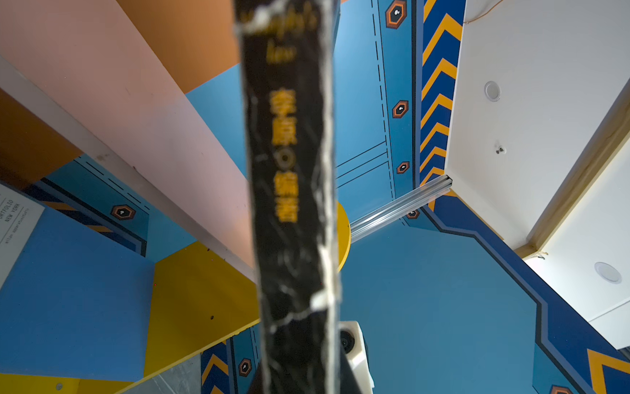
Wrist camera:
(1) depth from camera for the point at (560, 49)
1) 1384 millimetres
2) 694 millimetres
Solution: 1)
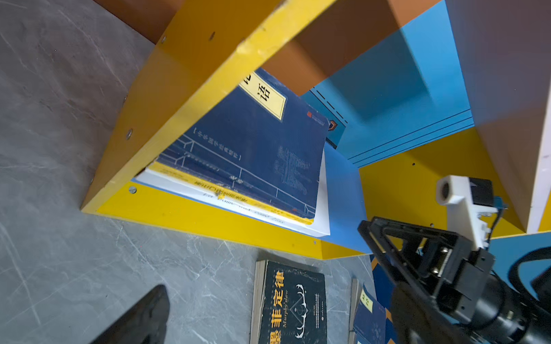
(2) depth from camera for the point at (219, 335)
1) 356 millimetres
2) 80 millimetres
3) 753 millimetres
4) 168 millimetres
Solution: 1)
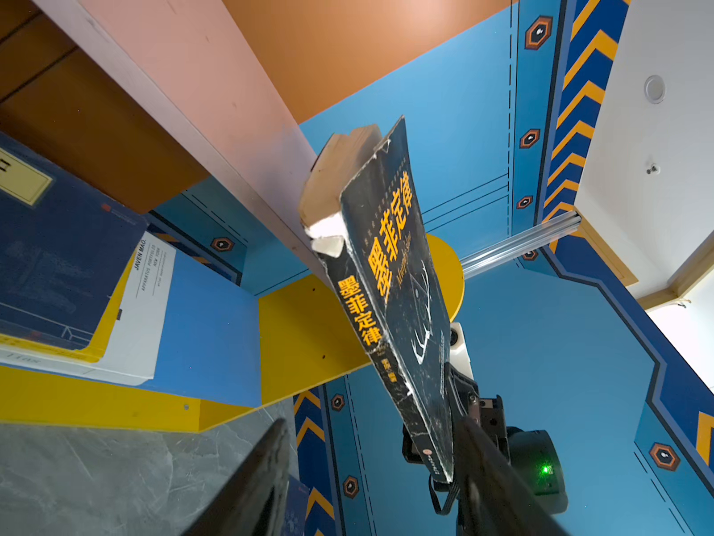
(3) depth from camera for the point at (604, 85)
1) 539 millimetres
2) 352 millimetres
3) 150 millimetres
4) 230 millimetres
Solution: 1)
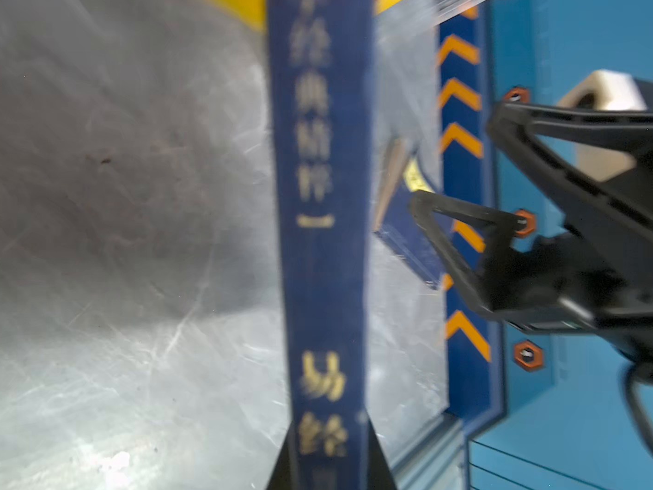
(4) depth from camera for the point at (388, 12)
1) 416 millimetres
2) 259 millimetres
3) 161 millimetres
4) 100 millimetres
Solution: 1)
